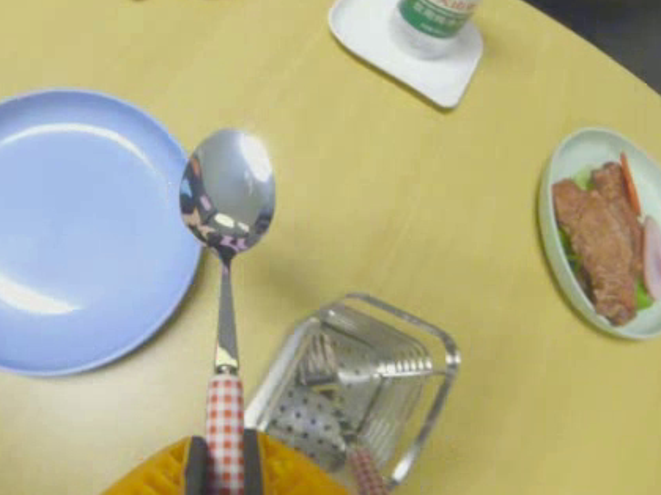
If you measured straight from the empty blue plate located at column 46, row 230 to the spoon located at column 227, row 198 with a ruler, what would you get in centimetres? Use a full sentence.
The estimated distance from the spoon located at column 227, row 198 to the empty blue plate located at column 46, row 230 is 18.1 cm.

If you measured straight from the spot at column 228, row 79 to the spot at column 502, row 481 with a ruler, what would you get in centimetres? Use a full sentence.
The estimated distance from the spot at column 502, row 481 to the spot at column 228, row 79 is 40.1 cm.

If you measured straight from the spot at column 545, row 167 to the spot at column 542, row 206 with a ruler, what would you get in centimetres? Use a full sentence.
The estimated distance from the spot at column 542, row 206 to the spot at column 545, row 167 is 5.9 cm.

If you measured straight from the spot at column 614, row 373 to the spot at column 48, row 200 with a ruler, what would you get in centimetres? Use a full sentence.
The estimated distance from the spot at column 48, row 200 to the spot at column 614, row 373 is 46.0 cm.

How far off is the spoon located at column 227, row 198 from whoever took this picture in centimetres? Use a full sentence.
Seen from the camera, the spoon located at column 227, row 198 lies at a depth of 19.0 cm.

